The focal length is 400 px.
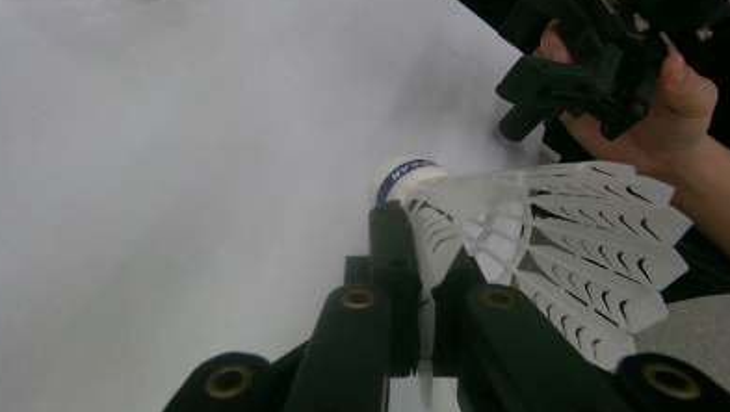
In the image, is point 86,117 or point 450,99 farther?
point 450,99

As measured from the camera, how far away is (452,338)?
77 mm

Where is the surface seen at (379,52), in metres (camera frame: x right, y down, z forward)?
(0.012, -0.120, 0.315)

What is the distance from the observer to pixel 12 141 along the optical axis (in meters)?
0.174

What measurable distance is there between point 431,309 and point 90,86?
0.209m

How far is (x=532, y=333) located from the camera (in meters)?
0.061

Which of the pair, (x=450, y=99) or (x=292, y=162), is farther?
(x=450, y=99)

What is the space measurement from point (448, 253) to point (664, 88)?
0.225 metres

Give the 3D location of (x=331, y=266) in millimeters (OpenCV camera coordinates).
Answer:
(-18, 32, 216)

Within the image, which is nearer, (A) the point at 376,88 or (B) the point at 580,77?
(B) the point at 580,77

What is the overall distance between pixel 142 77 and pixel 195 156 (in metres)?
0.054

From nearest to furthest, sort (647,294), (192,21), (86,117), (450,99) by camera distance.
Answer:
(647,294), (86,117), (192,21), (450,99)

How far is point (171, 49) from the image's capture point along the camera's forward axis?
0.758ft

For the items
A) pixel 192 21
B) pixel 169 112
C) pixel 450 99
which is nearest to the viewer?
pixel 169 112

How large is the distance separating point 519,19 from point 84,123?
0.849 feet

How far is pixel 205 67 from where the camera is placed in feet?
0.775

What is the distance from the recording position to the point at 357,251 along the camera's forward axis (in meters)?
0.227

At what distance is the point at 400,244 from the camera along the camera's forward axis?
91mm

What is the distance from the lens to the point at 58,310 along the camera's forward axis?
15.5 centimetres

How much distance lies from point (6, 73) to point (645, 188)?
261 millimetres

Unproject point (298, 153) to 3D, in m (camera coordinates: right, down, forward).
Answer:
(-0.040, -0.031, 0.239)

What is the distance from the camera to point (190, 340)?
0.171 meters

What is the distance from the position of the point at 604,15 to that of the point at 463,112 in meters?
0.121
